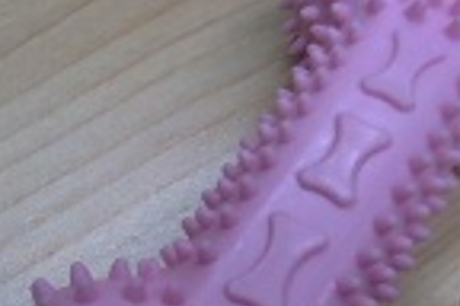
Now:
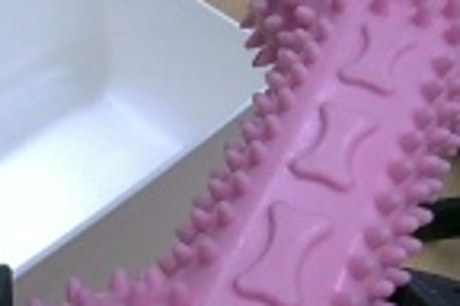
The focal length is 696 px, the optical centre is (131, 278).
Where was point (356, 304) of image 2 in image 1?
moved
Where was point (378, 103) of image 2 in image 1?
moved
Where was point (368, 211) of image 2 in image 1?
moved
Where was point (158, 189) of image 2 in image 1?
out of view
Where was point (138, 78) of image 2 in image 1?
out of view
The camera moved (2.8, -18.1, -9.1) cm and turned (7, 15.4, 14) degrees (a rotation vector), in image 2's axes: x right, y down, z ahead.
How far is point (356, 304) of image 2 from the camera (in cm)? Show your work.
In image 1: it moved, so can't triangulate
Depth ≈ 8.1 cm
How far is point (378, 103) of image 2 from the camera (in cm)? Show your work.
In image 1: it moved, so can't triangulate
Depth ≈ 9.2 cm
